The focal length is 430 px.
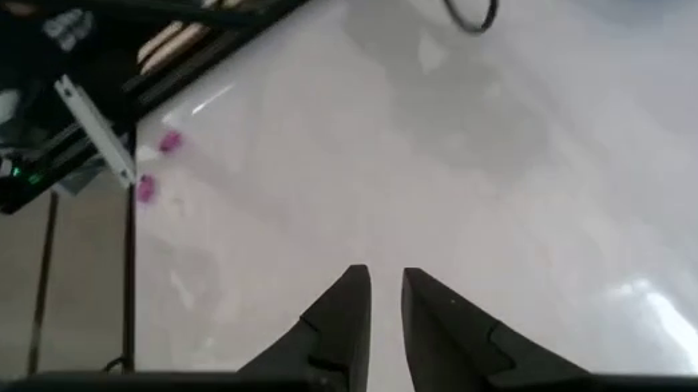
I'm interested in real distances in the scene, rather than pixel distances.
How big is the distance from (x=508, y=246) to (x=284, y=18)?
407mm

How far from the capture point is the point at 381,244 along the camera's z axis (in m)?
0.342

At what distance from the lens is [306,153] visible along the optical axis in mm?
424

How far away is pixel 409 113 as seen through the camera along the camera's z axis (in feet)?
1.268

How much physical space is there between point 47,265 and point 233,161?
193.5cm

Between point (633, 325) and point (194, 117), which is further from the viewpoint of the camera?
point (194, 117)

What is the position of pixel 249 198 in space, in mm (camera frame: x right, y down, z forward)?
(-100, 3, 433)

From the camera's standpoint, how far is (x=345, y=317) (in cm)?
7.4

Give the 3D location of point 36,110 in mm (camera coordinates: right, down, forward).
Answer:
(-842, -230, 1154)

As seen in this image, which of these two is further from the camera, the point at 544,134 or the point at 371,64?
the point at 371,64

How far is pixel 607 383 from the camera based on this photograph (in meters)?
0.034

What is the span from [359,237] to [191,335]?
0.184 meters

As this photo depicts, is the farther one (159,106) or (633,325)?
(159,106)

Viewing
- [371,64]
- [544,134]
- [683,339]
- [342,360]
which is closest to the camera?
[342,360]

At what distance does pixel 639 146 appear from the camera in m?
0.282

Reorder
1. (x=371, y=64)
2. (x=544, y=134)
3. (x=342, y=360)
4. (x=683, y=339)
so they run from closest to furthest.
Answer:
(x=342, y=360) → (x=683, y=339) → (x=544, y=134) → (x=371, y=64)

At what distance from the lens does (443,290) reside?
0.288ft

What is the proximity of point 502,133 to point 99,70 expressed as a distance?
51.5cm

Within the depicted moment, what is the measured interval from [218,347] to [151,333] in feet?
0.299

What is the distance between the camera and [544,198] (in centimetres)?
29.6

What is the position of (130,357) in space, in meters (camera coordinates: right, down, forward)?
(-0.213, 0.158, 0.411)

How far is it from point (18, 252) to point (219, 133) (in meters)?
2.203

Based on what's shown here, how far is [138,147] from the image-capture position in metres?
0.572
